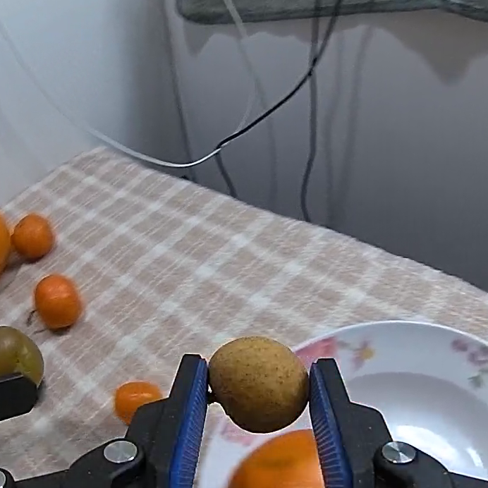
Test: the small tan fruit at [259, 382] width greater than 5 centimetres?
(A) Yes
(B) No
(B)
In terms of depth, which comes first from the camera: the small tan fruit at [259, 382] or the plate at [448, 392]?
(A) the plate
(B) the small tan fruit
(B)
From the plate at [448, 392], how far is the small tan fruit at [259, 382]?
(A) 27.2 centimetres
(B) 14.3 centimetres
(B)
